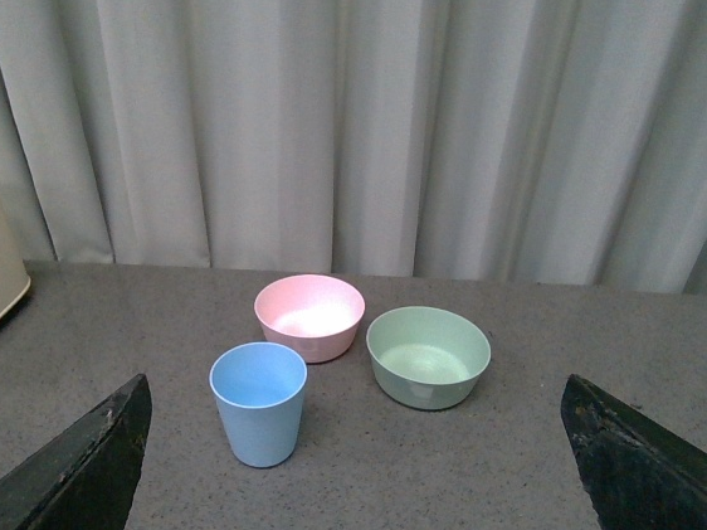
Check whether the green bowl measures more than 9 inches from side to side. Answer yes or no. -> no
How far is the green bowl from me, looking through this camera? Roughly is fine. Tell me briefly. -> That's 21 inches.
